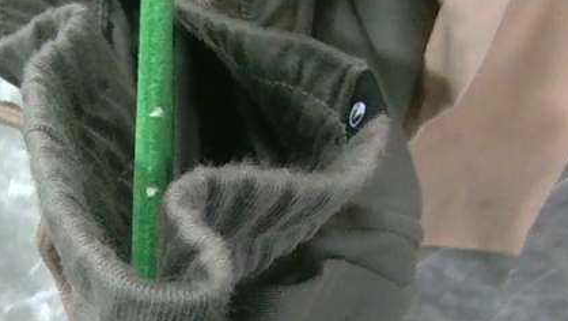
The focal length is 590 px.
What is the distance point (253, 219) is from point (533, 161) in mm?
224

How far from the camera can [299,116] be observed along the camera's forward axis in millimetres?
133

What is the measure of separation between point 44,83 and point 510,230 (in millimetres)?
242

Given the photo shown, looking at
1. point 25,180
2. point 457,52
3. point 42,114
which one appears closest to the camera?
point 42,114

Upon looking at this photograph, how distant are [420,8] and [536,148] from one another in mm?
107

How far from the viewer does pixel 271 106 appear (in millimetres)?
136

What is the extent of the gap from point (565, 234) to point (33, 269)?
0.944ft

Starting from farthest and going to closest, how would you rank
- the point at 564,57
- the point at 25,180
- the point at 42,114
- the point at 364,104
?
the point at 25,180
the point at 564,57
the point at 364,104
the point at 42,114

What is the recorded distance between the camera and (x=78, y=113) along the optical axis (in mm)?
111

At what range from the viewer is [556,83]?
0.277m

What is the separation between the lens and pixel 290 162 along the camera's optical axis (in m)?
0.138

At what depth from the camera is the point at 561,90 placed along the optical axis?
0.278 metres

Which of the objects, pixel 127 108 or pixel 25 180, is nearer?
pixel 127 108

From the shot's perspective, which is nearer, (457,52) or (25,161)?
(457,52)

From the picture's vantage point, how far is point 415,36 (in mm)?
213

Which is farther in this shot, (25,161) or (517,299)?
(25,161)

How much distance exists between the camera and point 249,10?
0.598 ft

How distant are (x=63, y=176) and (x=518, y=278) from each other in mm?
256

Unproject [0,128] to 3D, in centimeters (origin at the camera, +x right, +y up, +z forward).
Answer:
(-18.7, 2.2, 36.9)

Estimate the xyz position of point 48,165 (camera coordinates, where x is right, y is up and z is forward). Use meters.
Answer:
(-0.036, -0.001, 0.085)

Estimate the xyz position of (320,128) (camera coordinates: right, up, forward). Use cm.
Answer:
(0.7, 0.7, 12.9)

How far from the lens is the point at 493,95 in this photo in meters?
0.273
